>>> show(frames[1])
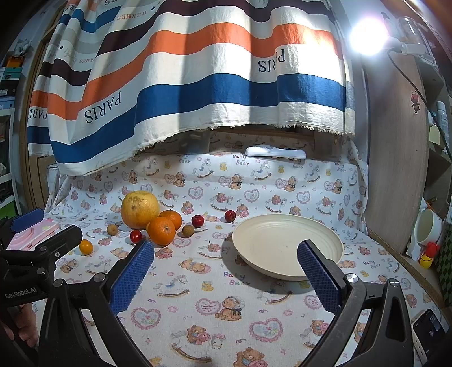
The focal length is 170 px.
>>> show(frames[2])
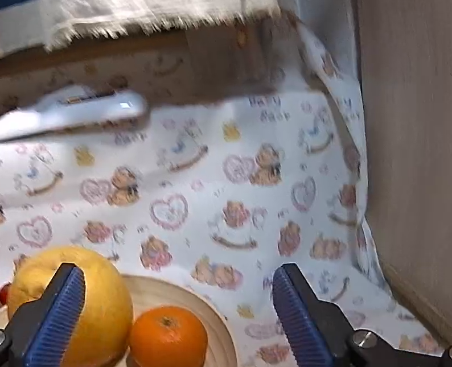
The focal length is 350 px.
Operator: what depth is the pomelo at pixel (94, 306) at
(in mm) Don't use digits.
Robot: one hundred eighty-five millimetres
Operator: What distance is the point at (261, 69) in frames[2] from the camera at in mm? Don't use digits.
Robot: three hundred eleven millimetres
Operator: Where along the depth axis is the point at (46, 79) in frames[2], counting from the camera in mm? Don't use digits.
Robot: three hundred fifty-nine millimetres
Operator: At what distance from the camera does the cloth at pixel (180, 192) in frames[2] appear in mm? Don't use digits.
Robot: three hundred fifteen millimetres
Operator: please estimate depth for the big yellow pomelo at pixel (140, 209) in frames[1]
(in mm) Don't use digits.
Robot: three hundred five millimetres
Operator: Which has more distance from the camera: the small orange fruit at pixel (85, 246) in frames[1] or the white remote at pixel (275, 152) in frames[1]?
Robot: the white remote
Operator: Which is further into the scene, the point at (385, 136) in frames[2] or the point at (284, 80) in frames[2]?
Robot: the point at (284, 80) in frames[2]
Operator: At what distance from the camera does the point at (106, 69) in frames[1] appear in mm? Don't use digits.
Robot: two hundred seventy-eight millimetres
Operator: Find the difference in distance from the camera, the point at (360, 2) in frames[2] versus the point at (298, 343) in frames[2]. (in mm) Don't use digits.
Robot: one hundred ninety-one millimetres
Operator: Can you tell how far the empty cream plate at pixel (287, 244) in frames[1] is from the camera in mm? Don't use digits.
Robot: two hundred eighty-three millimetres
